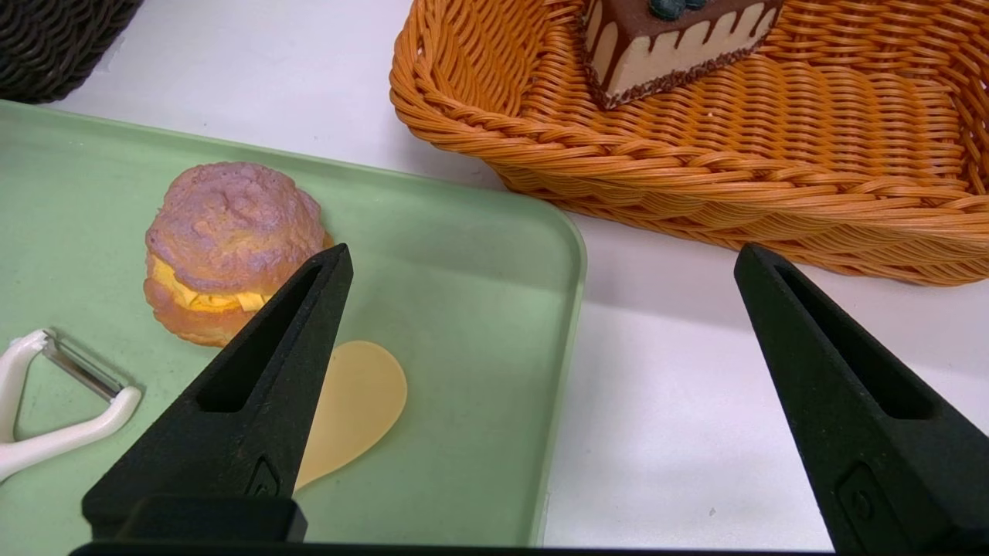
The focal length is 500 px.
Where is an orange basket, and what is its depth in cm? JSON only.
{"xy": [788, 124], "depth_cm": 26.1}
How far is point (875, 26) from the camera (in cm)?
26.2
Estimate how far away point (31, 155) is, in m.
0.277
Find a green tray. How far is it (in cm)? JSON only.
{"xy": [468, 253], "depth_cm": 24.8}
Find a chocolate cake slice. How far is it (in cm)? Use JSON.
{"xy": [657, 41], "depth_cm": 23.0}
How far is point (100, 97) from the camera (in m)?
0.298
